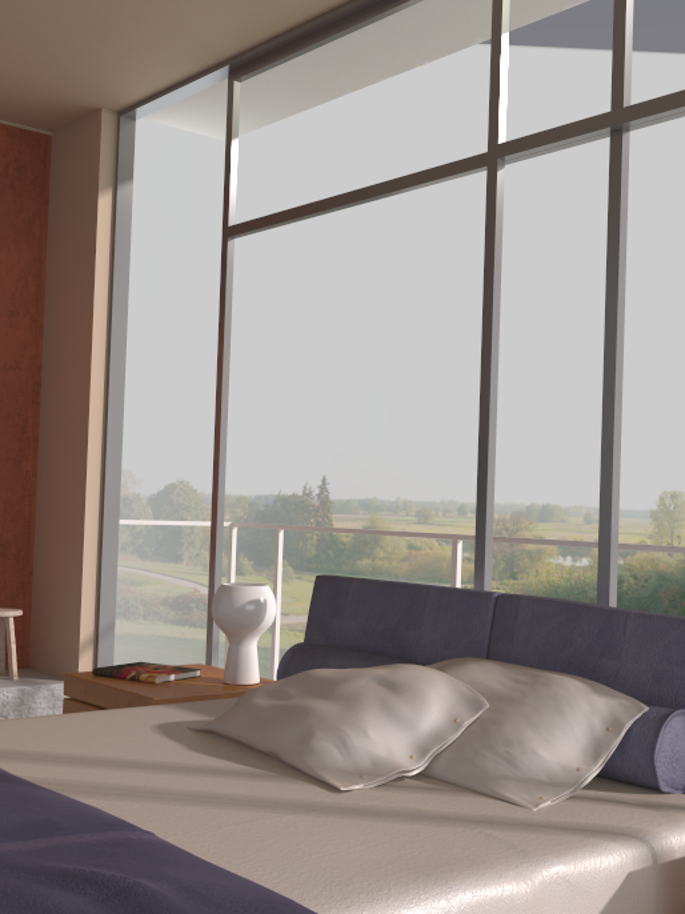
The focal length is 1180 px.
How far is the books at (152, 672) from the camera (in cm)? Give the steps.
Opposite edges: (96, 667), (197, 677)
Physical size: about 35.9 cm
Size in the image = sqrt((197 - 96)^2 + (677 - 667)^2) = 101 px
Distance from the camera = focal length * physical size / size in the image = 1180 * 35.9 / 101 = 419.4 cm
